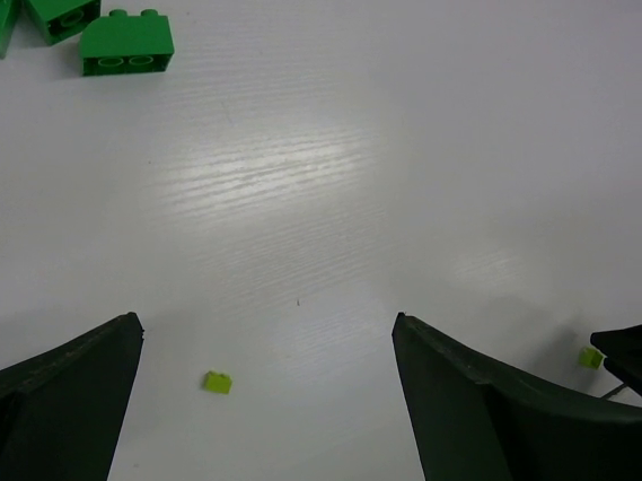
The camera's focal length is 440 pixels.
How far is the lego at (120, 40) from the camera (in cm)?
21.8
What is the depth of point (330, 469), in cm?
33.2
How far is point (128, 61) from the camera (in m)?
0.242
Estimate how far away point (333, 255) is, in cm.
31.7
